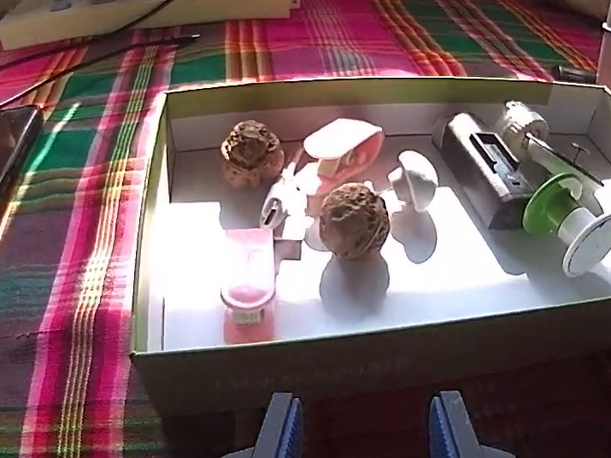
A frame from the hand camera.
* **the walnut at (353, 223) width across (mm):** 26
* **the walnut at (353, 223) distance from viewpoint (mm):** 191
